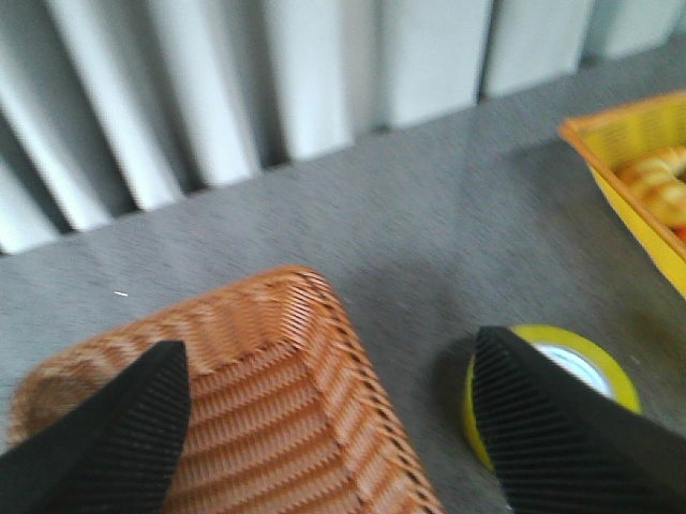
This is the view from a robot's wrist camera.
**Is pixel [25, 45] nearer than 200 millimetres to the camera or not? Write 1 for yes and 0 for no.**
0

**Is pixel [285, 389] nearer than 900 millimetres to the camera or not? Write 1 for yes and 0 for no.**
1

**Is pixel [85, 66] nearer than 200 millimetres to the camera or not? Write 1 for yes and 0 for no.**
0

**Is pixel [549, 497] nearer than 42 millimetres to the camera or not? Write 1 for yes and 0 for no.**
0

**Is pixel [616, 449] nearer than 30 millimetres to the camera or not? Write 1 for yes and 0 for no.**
0

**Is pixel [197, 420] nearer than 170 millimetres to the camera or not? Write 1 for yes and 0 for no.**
0

